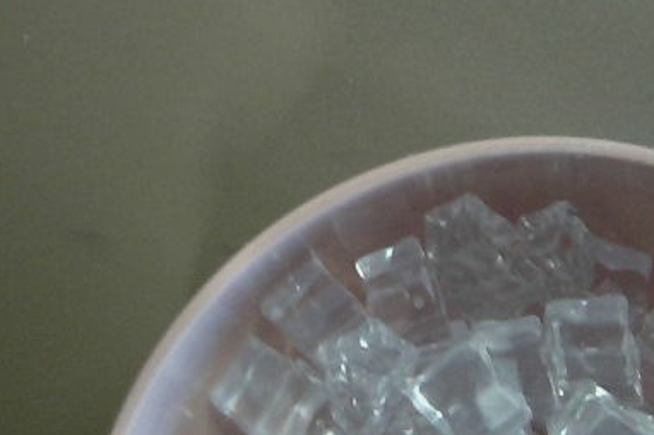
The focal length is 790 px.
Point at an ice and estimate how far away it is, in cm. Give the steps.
Position in the image: (273, 401)
Endpoints: (228, 369), (308, 426)
Size in pixels = √((308 − 228)² + (426 − 369)²) = 98 px
Physical size ≈ 2.7 cm
Depth = focal length × physical size / size in pixels = 790 × 2.7 / 98 = 21.8 cm
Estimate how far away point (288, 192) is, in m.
0.272
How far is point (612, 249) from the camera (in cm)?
22.2
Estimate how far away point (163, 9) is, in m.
0.274
